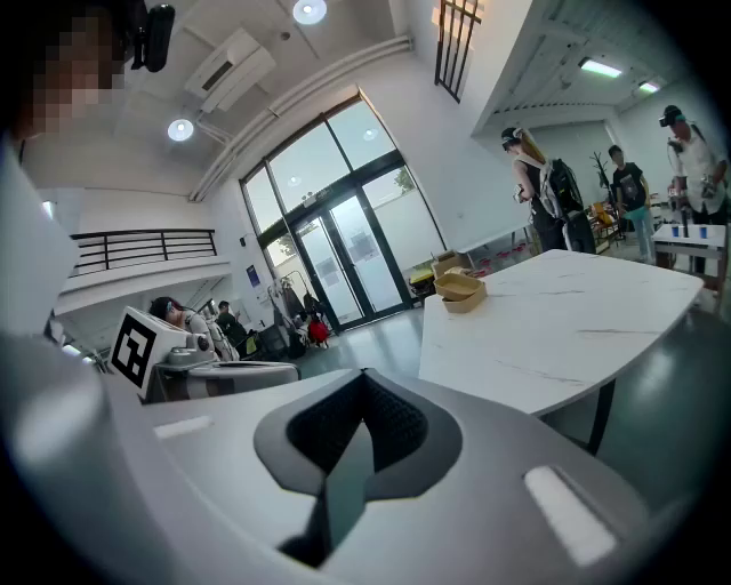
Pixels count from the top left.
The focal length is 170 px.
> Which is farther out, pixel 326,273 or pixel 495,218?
pixel 326,273
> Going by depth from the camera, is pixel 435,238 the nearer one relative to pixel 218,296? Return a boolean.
true
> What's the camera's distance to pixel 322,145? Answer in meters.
roughly 2.82 meters
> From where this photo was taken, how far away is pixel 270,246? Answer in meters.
roughly 3.57 meters
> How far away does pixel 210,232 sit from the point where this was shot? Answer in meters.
roughly 3.51 meters
